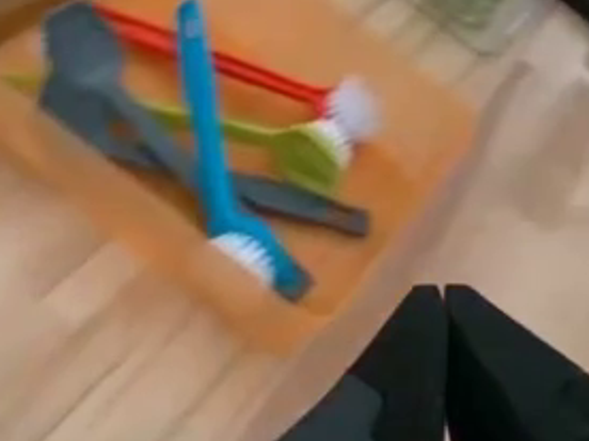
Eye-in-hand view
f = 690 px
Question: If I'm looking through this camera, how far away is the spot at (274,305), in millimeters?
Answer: Around 313 millimeters

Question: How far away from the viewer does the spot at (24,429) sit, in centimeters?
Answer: Around 31.5 centimeters

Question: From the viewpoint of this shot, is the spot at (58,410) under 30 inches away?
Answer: Yes

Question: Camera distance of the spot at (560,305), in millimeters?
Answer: Around 438 millimeters

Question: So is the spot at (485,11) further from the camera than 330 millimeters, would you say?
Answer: Yes

